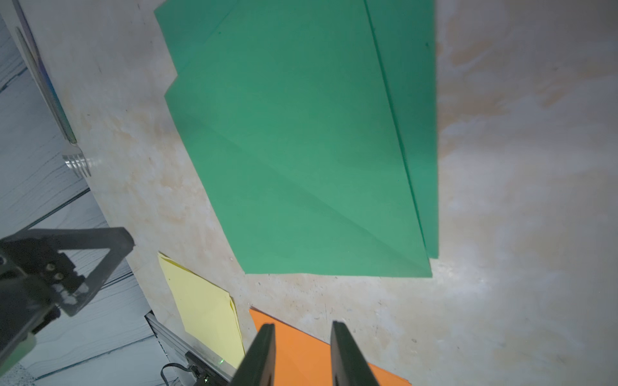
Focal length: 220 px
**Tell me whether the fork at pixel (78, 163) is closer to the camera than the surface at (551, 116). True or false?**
false

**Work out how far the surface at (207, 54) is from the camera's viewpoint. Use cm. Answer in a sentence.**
The camera is 16.4 centimetres from the surface at (207, 54).

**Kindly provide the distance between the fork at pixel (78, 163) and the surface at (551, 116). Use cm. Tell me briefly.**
Roughly 60.9 centimetres in a straight line.

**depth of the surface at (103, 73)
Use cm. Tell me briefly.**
Around 25.6 centimetres.

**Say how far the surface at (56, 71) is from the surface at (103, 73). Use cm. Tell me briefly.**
About 15.5 centimetres, straight-line.

